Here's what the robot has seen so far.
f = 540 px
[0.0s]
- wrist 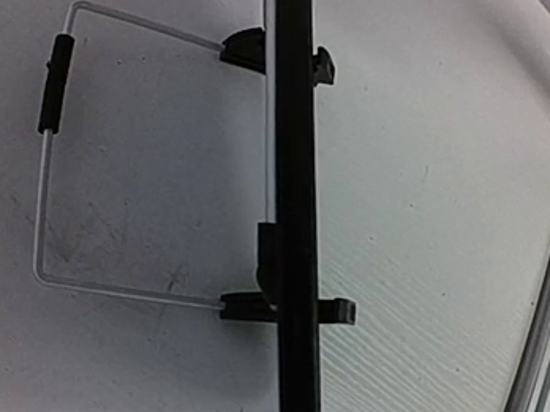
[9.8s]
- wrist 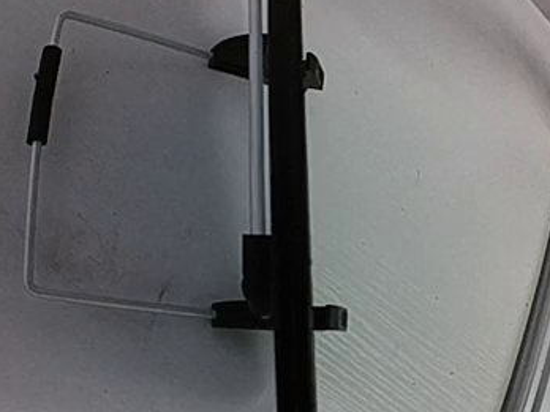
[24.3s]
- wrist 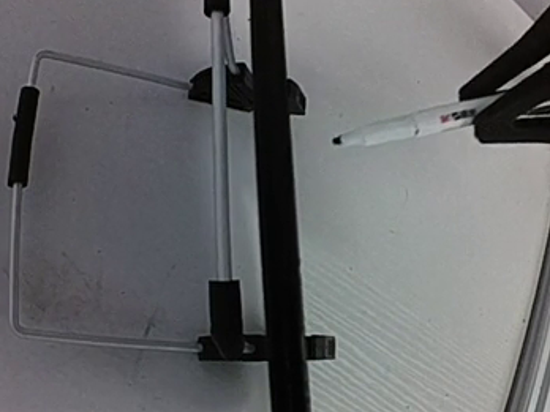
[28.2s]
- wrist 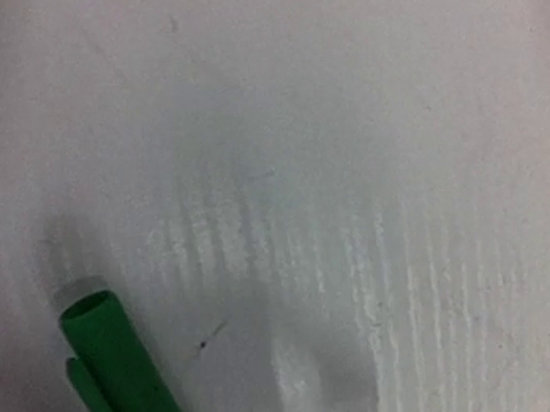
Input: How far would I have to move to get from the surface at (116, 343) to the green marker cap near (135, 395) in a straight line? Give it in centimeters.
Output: about 1.1cm
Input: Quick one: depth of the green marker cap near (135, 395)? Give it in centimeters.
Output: about 9.2cm
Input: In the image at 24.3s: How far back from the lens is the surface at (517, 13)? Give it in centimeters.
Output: about 57.9cm
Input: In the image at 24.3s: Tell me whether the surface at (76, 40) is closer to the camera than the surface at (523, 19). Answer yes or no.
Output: yes
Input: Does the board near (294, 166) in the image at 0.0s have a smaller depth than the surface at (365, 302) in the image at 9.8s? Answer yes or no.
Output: yes
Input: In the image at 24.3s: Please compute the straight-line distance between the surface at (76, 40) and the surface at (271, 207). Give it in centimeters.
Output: about 28.0cm
